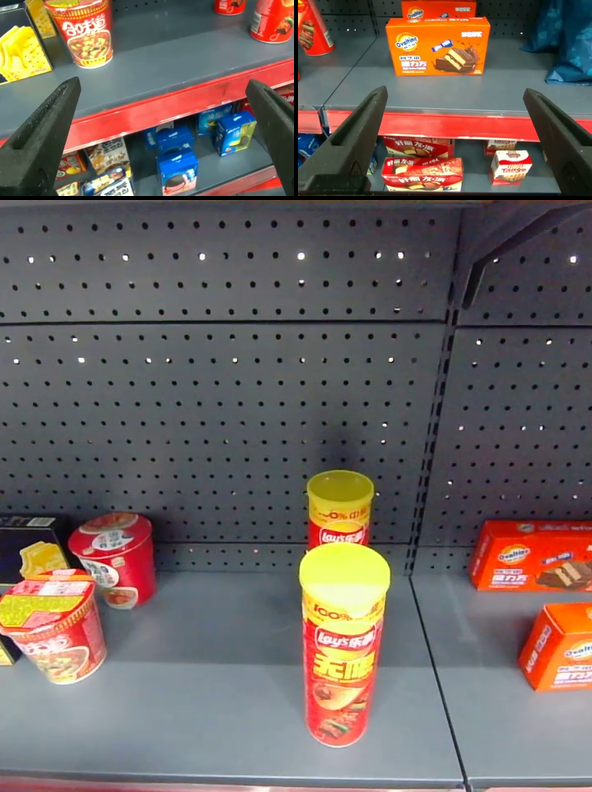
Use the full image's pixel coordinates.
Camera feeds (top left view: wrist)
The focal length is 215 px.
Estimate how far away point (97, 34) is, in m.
0.315
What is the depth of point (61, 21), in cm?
29.0
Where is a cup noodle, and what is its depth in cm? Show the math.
Position in the image: (83, 22)
Opposite edges: (59, 30), (111, 25)
Size in the image = sqrt((111 - 59)**2 + (30 - 25)**2) = 52 px
Real size ~ 7.5 cm
Depth = focal length * real size / size in the image = 215 * 7.5 / 52 = 31.0 cm
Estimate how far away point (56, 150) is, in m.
0.094
